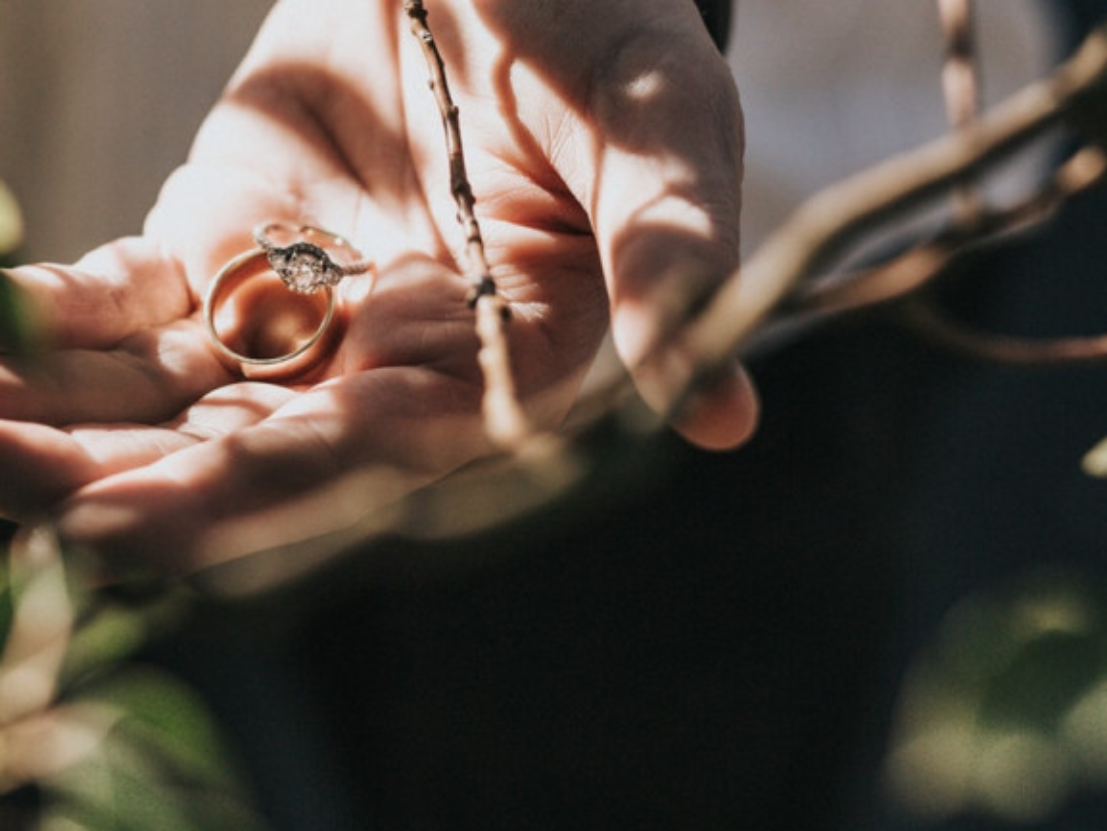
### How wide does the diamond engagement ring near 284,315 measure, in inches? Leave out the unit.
0.9

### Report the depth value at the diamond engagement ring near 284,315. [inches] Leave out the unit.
14.8

